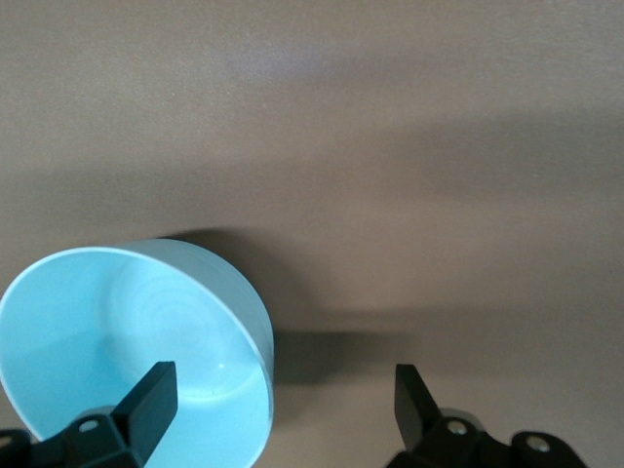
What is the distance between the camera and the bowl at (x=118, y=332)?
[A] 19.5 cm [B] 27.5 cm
[A] 19.5 cm
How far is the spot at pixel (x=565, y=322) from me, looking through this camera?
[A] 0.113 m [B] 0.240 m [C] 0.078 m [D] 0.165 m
[D] 0.165 m
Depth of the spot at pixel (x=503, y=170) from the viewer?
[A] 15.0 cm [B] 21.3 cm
[A] 15.0 cm
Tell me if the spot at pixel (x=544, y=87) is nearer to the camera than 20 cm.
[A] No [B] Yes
[B] Yes
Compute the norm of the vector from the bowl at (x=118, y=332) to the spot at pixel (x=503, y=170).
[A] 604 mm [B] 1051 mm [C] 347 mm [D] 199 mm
[D] 199 mm
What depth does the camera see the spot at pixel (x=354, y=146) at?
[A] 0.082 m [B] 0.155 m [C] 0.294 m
[B] 0.155 m
